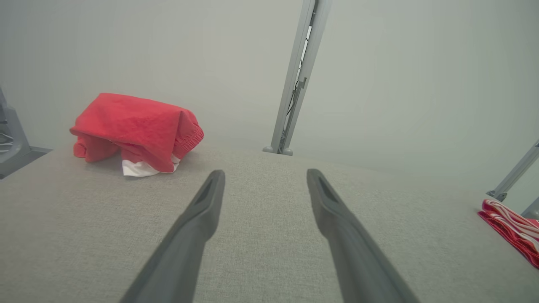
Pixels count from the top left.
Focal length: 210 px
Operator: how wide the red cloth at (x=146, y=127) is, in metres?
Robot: 0.096 metres wide.
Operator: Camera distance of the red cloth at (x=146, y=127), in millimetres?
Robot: Roughly 281 millimetres.
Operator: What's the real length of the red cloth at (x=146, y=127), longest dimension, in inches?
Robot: around 6.8 inches
